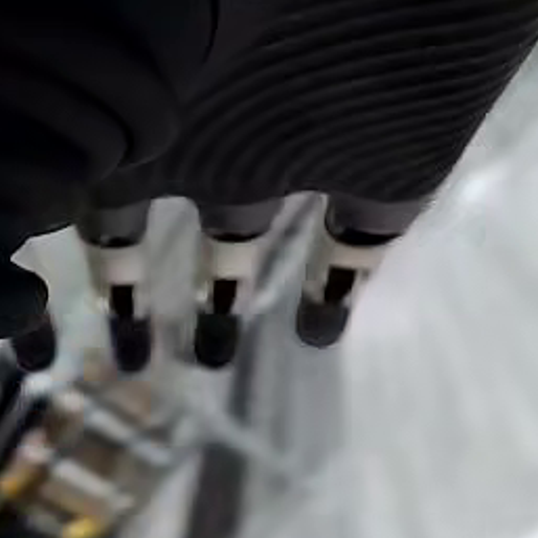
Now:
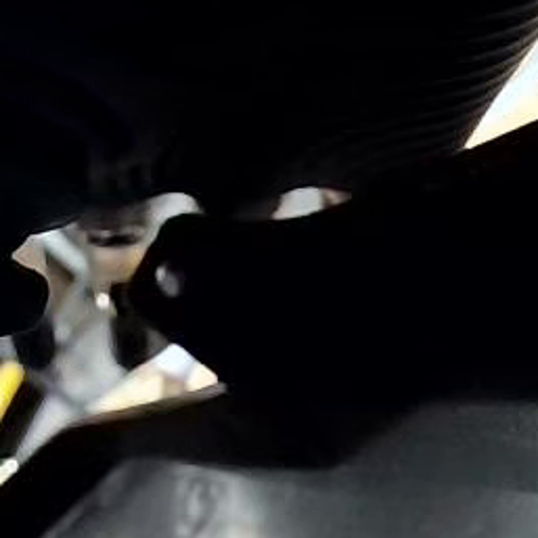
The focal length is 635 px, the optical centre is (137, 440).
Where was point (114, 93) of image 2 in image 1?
on the gripper
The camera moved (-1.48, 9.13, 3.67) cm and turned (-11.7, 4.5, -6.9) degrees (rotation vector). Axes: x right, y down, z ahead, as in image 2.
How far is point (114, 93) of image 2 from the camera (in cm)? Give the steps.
Same point in image 1: it moves with the camera, so can't triangulate
Depth by eye ≈ 5.2 cm
